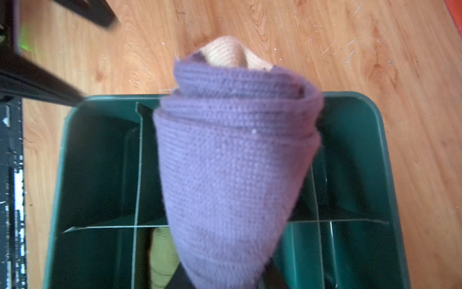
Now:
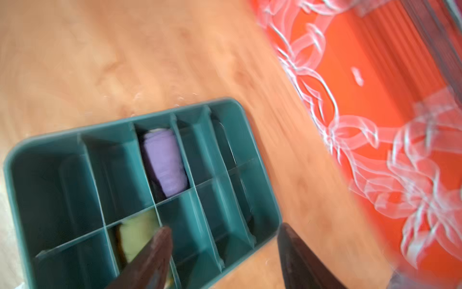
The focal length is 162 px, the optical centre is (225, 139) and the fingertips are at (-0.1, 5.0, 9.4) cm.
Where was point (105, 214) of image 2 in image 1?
[142, 210]
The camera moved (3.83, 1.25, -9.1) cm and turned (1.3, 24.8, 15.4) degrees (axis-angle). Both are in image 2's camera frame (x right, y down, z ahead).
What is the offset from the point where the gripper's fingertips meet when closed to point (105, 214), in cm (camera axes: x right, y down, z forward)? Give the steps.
Match in image 1: (142, 210)
Lens distortion: small
Without the rotation = (142, 210) rotated by (-1.3, -24.8, -15.4) degrees = (55, 283)
Parallax in y = 283 - 214 = 69 px
Pixels from centre = 283 - 139 = 144 px
Depth = (focal length × move down - pixels from centre × move ahead) / parallax = (162 × 1.25 - 144 × (-9.1)) / 69 = (202.5 - (-1310.4)) / 69 = 1512.9 / 69 = 21.9 cm
Right of the camera ≈ -16.3 cm
Down from the camera ≈ 9.5 cm
From the fingertips = (right, down, depth) - fingertips = (-16.3, 9.5, 21.9) - (-0.1, 5.0, 9.4) = (-16.2, 4.5, 12.5) cm
Would the fingertips close on that exact spot? no
